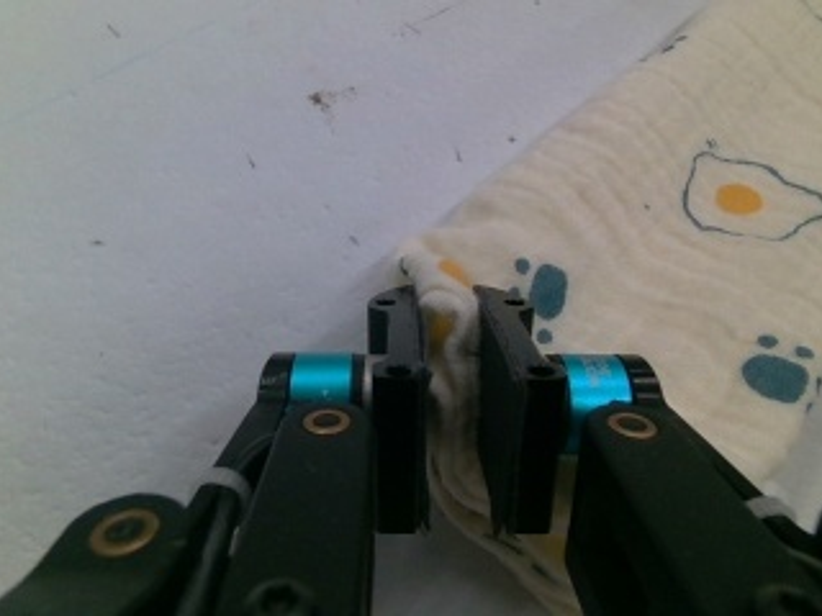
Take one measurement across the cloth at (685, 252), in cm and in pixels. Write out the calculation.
Physical size ≈ 8.3 cm
Opposite edges: (575, 113), (809, 409)
Size in pixels = √((809 − 575)² + (409 − 113)²) = 377 px
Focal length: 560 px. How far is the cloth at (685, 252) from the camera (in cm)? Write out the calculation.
Depth = focal length × physical size ÷ size in pixels = 560 × 8.3 ÷ 377 = 12.3 cm
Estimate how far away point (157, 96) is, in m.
0.140
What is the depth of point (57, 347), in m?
0.109
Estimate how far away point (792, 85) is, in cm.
16.3
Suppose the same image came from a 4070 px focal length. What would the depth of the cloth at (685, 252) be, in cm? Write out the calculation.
Depth = focal length × physical size ÷ size in pixels = 4070 × 8.3 ÷ 377 = 89.6 cm
